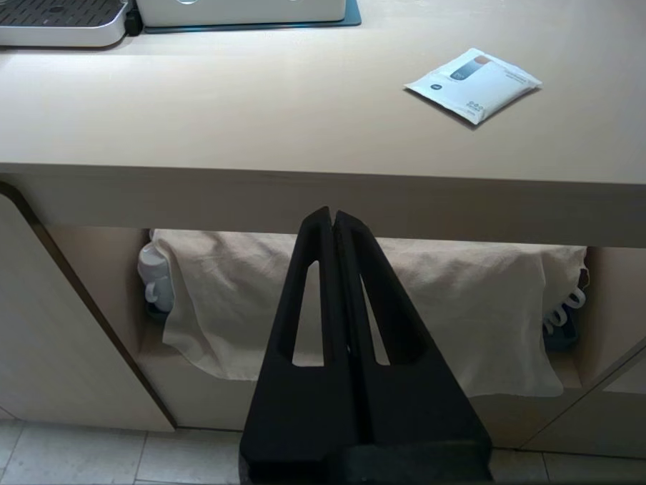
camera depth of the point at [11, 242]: 533 mm
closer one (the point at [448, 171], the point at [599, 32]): the point at [448, 171]
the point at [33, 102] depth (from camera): 509 mm
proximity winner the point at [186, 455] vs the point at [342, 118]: the point at [342, 118]
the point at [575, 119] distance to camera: 504 mm
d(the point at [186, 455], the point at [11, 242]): 778 mm
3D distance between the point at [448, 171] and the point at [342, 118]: 127 mm
